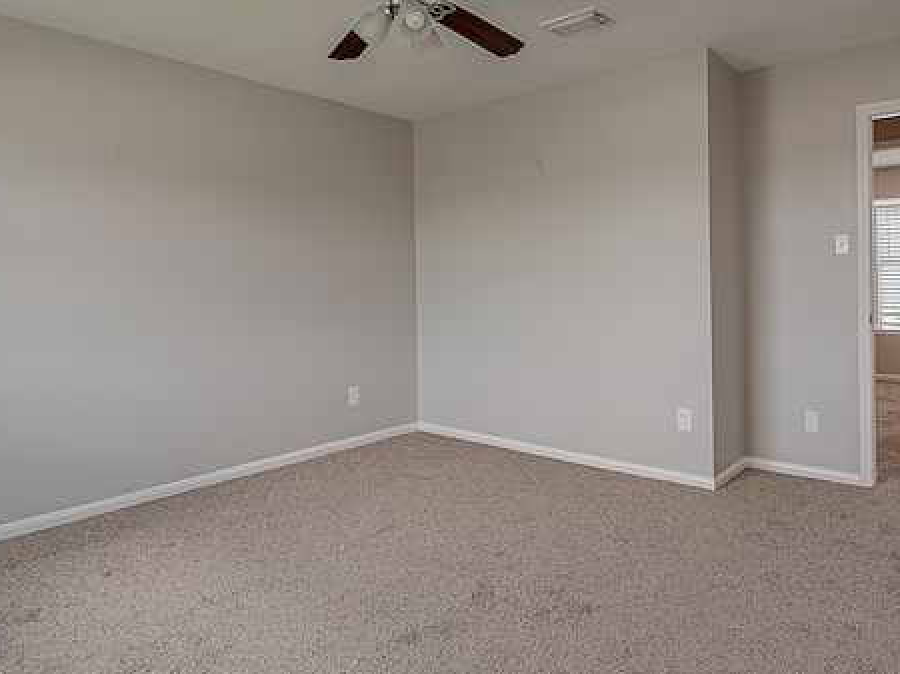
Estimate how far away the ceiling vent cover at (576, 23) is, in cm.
304.1
